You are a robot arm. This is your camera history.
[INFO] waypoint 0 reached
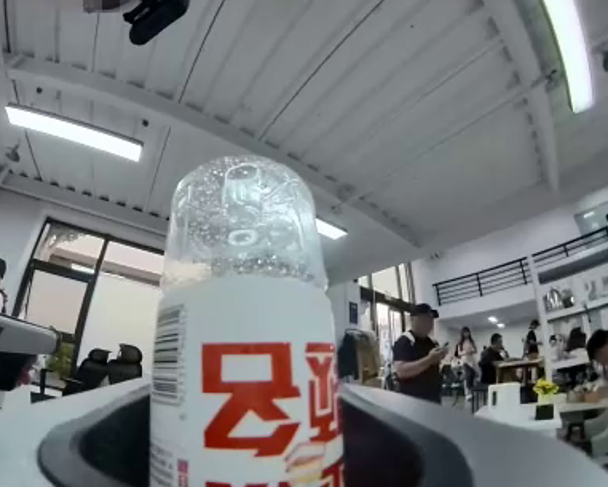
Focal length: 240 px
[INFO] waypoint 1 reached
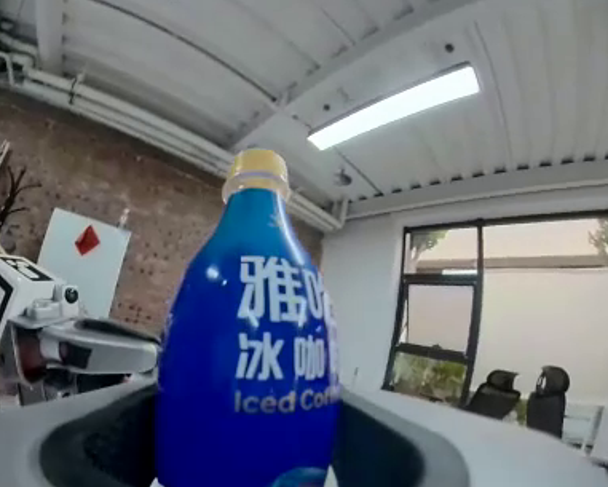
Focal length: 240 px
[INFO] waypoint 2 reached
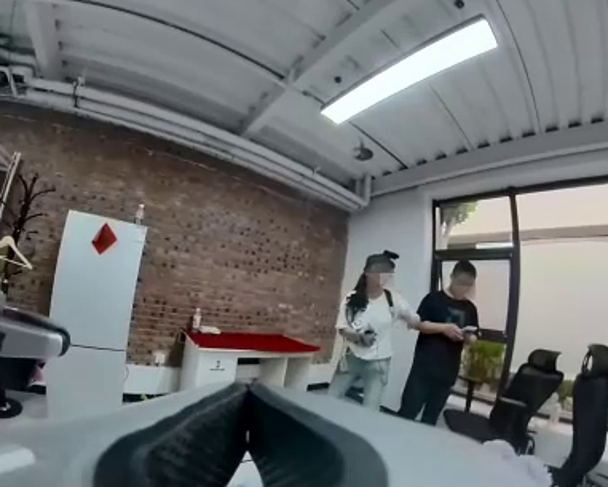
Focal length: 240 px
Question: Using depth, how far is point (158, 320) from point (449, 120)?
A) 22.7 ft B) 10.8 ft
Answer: B

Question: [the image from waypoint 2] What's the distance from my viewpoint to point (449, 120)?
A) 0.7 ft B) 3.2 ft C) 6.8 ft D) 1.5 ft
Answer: C

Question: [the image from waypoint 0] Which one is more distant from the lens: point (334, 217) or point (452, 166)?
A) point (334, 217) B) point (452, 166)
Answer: A

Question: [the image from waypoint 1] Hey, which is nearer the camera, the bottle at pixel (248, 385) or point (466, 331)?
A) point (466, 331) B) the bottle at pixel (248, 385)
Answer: B

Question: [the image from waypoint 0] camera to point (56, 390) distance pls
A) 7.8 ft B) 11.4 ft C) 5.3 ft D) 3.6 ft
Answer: C

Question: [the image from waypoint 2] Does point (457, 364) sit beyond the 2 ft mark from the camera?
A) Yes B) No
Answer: A

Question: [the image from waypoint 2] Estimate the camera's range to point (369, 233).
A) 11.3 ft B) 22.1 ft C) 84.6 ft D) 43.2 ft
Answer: A

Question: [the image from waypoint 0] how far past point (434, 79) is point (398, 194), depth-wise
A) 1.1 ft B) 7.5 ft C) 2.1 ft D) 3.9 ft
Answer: D

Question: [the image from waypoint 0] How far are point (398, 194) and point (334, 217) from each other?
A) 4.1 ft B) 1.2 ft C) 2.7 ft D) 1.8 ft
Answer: C

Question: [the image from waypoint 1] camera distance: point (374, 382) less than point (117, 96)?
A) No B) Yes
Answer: A

